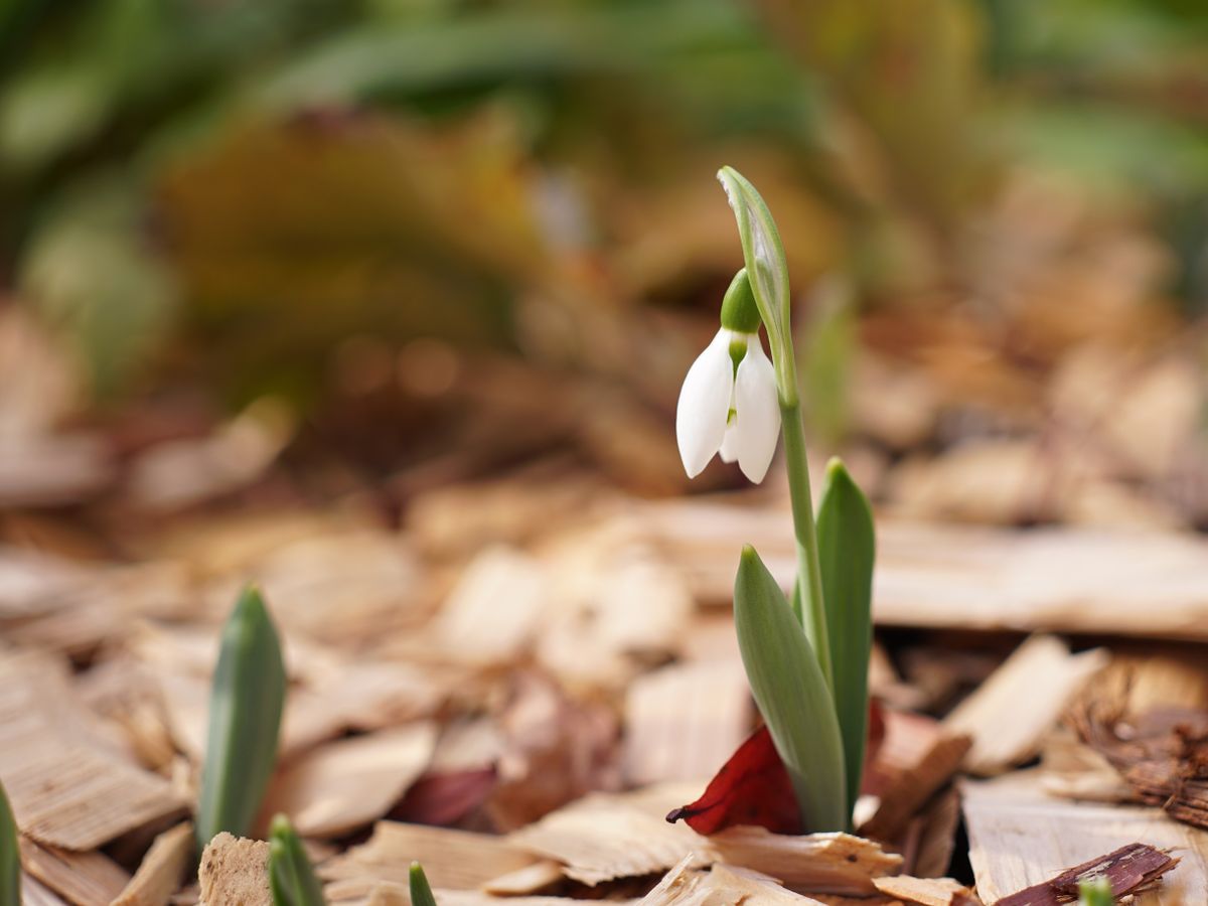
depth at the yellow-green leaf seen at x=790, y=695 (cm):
23.0
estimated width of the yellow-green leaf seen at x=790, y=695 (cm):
0.9
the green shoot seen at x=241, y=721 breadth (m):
0.010
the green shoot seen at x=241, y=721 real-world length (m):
0.035
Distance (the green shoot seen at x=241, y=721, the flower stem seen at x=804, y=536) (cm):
8.7
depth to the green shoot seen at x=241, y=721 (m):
0.248
